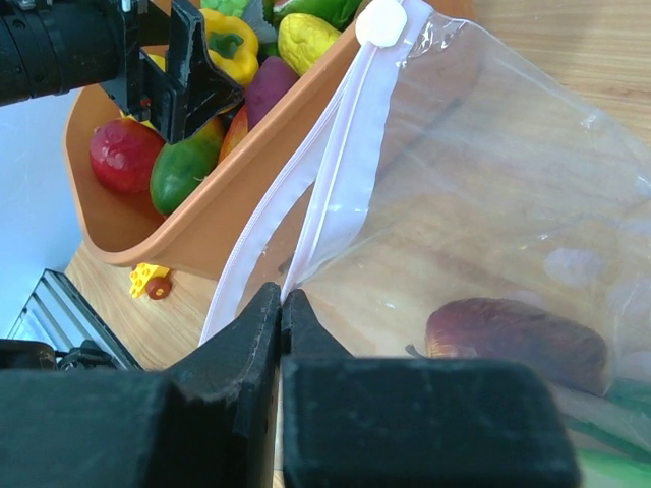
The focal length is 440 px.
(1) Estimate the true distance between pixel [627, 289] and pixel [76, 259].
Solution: Approx. 70.3 cm.
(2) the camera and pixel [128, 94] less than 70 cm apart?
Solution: Yes.
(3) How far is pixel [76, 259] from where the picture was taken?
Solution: Approx. 67.1 cm.
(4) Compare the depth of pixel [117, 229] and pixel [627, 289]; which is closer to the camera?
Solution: Pixel [627, 289].
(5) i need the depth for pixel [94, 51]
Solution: Approx. 25.8 cm.
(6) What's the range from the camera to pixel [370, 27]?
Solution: Approx. 14.8 cm.
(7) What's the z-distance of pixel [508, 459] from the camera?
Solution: Approx. 3.0 cm.
